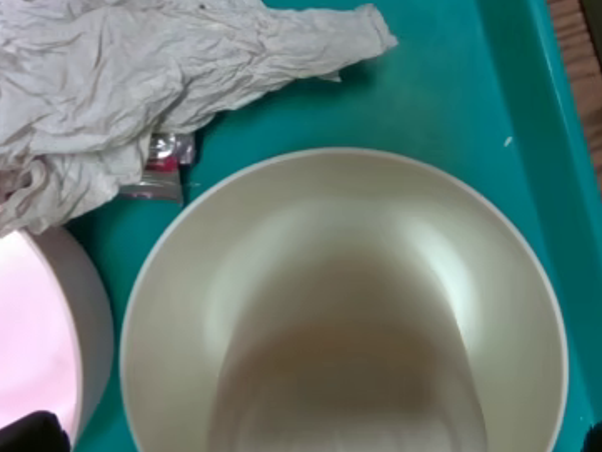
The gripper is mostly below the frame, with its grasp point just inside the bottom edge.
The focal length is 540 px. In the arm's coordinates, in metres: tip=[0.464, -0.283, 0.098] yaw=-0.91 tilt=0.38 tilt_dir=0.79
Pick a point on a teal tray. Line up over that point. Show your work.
Teal tray: pixel (459, 102)
Going straight down, the gripper lands at: (335, 331)
Offset right in the image ≈ 0.040 m
Offset up in the image ≈ 0.076 m
Image right, in the arm's axes = (cos(yaw), sin(yaw)) = (cos(-0.91), sin(-0.91)) = (0.614, -0.790)
Image up, in the arm's axes = (-sin(yaw), cos(yaw)) = (0.790, 0.614)
Move = offset right × image right + offset up × image up = 0.040 × (0.614, -0.790) + 0.076 × (0.790, 0.614) = (0.085, 0.015) m
Target = tip + move = (0.464, -0.283) + (0.085, 0.015) = (0.549, -0.268) m
Distance to move = √(0.085² + 0.015²) = 0.086 m
Lined up to begin with (within 0.02 m)? 0.086 ≥ 0.02, so no
